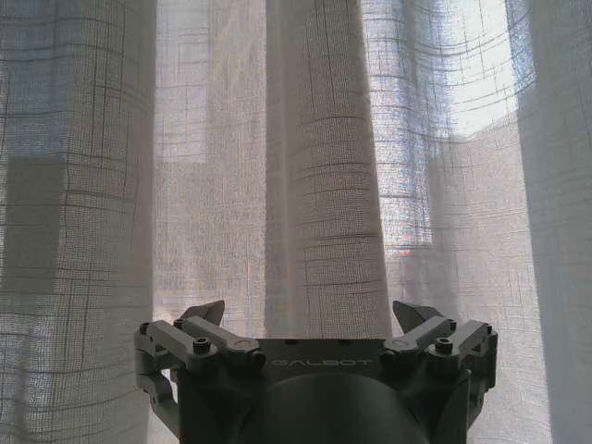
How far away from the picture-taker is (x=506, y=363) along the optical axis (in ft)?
0.759

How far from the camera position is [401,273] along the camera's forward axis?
230 mm

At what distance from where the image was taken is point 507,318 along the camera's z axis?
237 mm

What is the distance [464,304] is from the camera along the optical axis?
236 mm
